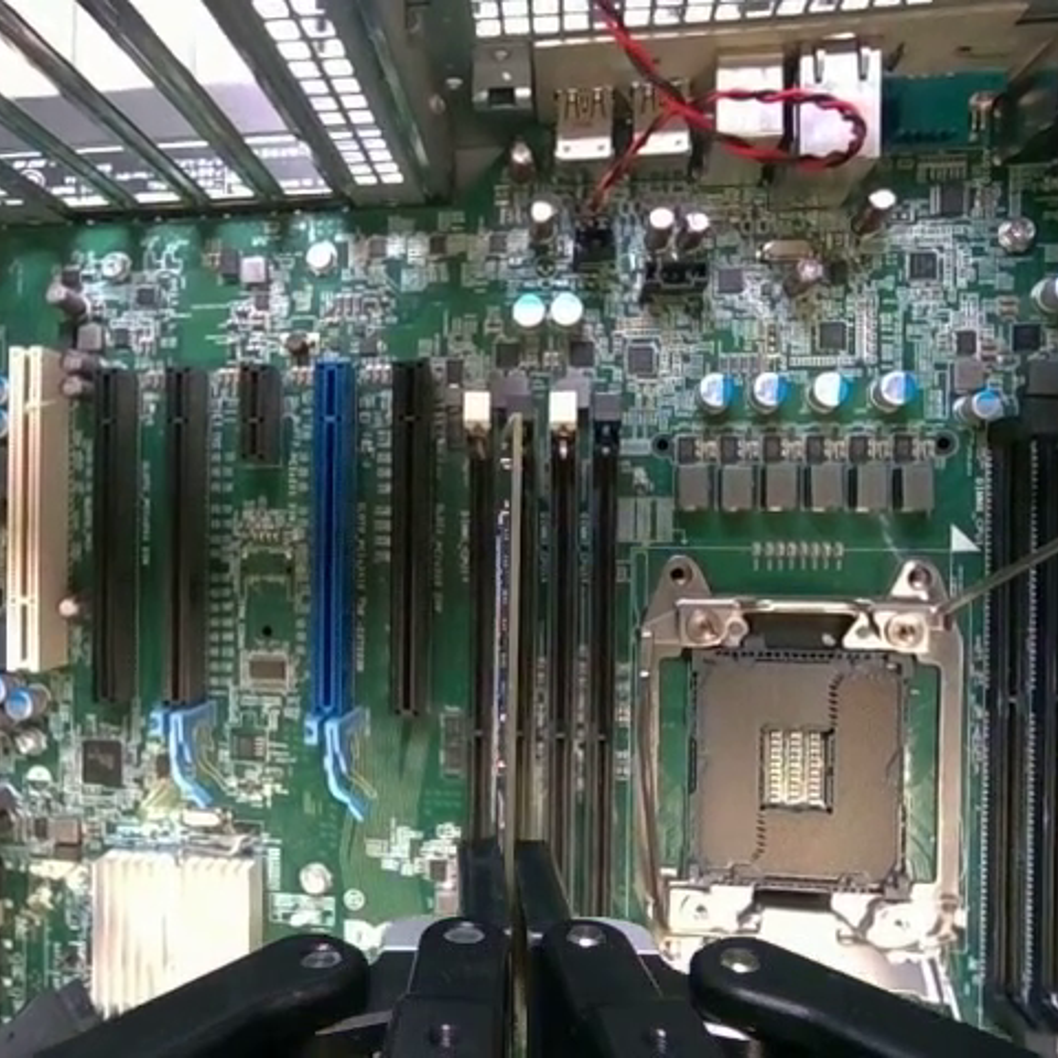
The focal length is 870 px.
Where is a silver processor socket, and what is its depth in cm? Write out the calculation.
Pixel: (803, 761)
Edge pixels: (635, 780), (958, 786)
Size in the image = √((958 - 635)² + (786 - 780)²) = 323 px
Real size ≈ 7.7 cm
Depth = focal length · real size / size in the image = 870 · 7.7 / 323 = 20.7 cm
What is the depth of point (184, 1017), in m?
0.081
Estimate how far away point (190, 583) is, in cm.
23.1
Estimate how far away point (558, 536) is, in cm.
21.9
